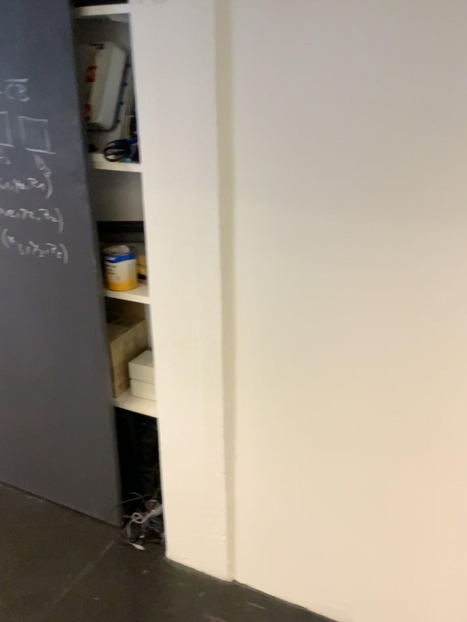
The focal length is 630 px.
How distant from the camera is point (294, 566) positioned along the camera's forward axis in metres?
1.86

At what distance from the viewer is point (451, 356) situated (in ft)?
4.63

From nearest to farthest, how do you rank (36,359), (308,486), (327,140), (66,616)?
(327,140) → (308,486) → (66,616) → (36,359)

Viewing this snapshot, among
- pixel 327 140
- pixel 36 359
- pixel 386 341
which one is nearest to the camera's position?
pixel 327 140

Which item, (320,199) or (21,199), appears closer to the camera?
(320,199)

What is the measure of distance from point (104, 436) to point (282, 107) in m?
1.25

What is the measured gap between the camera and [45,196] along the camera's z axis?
184cm

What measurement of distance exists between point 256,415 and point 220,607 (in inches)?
24.9

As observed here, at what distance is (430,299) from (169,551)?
1219 millimetres

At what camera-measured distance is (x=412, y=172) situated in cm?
131

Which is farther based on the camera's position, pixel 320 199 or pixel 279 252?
pixel 279 252

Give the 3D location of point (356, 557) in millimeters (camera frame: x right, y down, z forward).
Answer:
(335, 672, 1738)

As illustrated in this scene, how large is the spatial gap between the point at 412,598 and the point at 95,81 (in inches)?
65.8

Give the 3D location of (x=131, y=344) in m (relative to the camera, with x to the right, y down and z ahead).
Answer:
(-0.34, 0.11, 2.08)

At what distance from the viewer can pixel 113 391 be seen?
2.09 m

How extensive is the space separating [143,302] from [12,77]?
79 centimetres

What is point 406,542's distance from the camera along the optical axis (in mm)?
1641

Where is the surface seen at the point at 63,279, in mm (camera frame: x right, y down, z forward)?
(-525, -98, 1921)

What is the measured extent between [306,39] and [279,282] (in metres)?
0.55

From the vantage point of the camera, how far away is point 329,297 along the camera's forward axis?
1.50 meters

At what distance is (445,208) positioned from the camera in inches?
51.4

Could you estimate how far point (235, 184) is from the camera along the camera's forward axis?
150 centimetres

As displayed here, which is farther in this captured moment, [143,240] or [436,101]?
[143,240]
